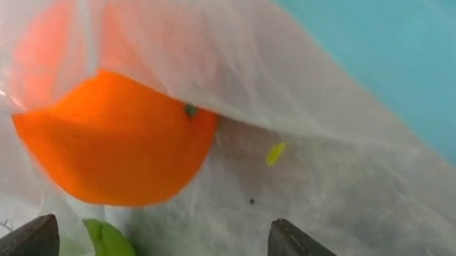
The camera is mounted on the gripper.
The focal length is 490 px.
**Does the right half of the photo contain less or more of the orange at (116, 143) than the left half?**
less

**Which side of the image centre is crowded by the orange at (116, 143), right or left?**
left

